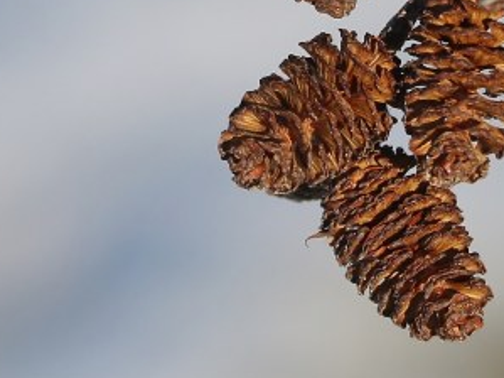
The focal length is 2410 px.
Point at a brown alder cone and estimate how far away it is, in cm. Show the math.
Position in the image: (405, 248)
Opposite edges: (344, 169), (472, 333)
Size in the image = √((472 - 344)² + (333 - 169)²) = 208 px
Physical size ≈ 1.5 cm
Depth = focal length × physical size / size in the image = 2410 × 1.5 / 208 = 17.4 cm
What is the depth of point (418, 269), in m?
0.178
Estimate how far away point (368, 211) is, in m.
0.180
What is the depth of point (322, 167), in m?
0.181
